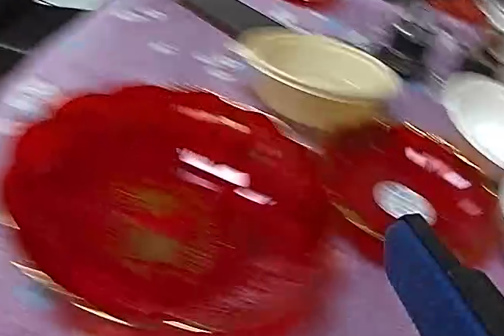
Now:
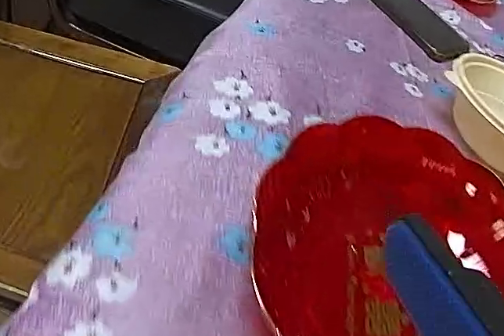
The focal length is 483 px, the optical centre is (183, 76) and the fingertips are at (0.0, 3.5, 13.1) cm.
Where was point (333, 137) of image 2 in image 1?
[94, 103]
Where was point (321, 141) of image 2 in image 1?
[81, 107]
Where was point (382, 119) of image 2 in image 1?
[150, 86]
